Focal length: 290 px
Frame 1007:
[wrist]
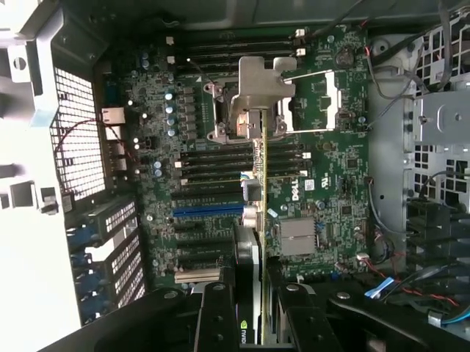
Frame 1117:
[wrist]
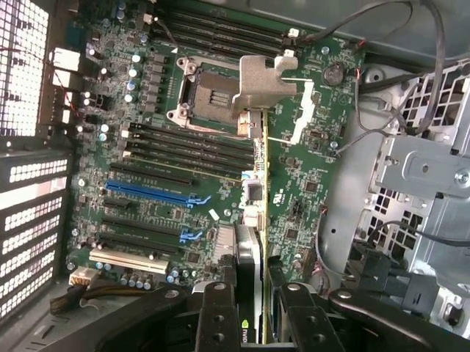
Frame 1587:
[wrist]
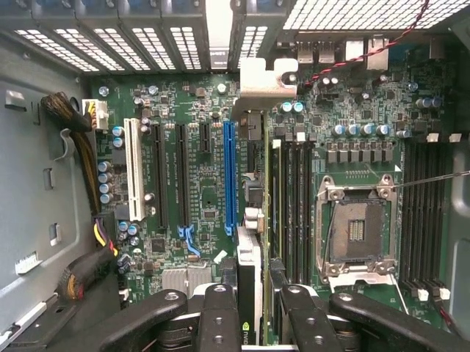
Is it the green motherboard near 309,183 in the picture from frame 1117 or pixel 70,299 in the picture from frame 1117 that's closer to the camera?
Pixel 70,299 in the picture from frame 1117.

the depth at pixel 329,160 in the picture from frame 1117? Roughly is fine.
~325 millimeters.

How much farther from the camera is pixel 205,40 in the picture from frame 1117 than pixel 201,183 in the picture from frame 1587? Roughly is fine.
43 millimeters.

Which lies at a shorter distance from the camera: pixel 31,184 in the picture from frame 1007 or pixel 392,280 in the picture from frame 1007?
Pixel 392,280 in the picture from frame 1007.

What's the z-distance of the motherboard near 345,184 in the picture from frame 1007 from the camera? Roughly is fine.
~347 millimeters.

